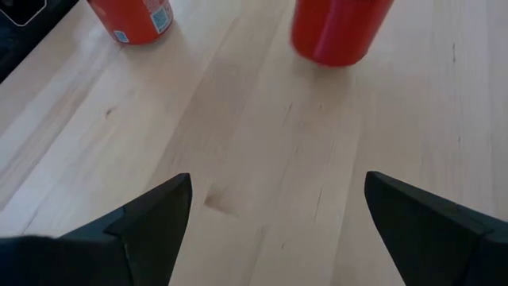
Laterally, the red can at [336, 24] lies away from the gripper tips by 46 millimetres to the right.
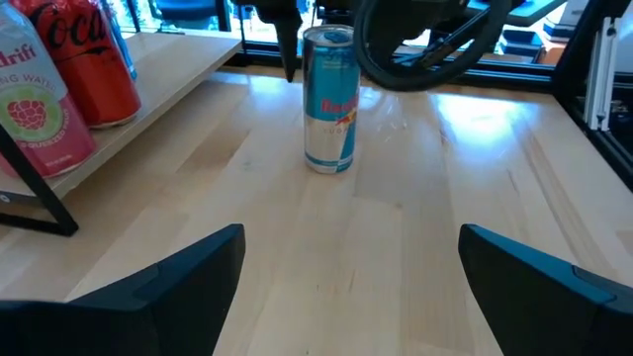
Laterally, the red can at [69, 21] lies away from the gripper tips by 203 millimetres to the left.
